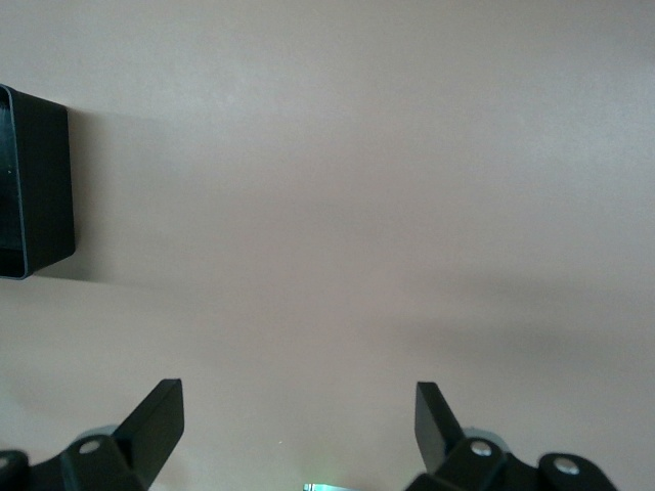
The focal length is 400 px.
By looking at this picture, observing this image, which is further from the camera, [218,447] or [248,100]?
[218,447]

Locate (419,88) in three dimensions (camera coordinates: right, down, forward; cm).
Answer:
(11.7, -20.8, 51.7)

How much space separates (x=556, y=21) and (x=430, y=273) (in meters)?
0.356

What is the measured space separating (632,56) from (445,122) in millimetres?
237

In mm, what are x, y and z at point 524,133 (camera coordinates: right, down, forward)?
(256, -150, 517)

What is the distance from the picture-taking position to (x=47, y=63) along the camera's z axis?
552mm

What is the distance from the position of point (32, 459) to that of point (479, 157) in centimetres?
89.9

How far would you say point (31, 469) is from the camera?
0.104 m

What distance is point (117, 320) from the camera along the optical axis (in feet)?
2.054

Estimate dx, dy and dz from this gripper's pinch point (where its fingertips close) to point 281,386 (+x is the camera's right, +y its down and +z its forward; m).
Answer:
(-0.065, 0.160, 0.462)

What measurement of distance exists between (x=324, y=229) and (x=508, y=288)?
274 mm

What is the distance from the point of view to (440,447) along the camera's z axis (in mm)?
116

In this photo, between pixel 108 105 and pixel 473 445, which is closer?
pixel 473 445

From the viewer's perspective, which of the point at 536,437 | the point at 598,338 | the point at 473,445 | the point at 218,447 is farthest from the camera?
the point at 218,447

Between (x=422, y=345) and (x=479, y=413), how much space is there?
145 mm

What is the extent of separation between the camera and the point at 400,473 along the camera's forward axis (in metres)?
0.640

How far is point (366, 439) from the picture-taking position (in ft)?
2.075

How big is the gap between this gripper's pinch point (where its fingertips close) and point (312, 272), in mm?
419

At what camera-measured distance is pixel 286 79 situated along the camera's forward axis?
0.529 meters

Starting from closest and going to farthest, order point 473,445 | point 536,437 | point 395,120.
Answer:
1. point 473,445
2. point 395,120
3. point 536,437

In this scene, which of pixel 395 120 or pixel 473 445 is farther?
pixel 395 120

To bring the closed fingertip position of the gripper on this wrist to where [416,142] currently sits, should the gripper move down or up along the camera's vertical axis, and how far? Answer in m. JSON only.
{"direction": "up", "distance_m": 0.200}

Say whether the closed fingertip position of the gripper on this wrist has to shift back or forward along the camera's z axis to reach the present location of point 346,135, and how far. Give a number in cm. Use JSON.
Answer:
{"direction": "forward", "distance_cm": 37.4}

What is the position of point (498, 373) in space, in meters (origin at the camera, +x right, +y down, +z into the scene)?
(0.253, 0.190, 0.590)

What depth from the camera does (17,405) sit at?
0.677 metres

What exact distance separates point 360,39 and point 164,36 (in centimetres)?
26.5

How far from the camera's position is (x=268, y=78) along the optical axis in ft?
1.741
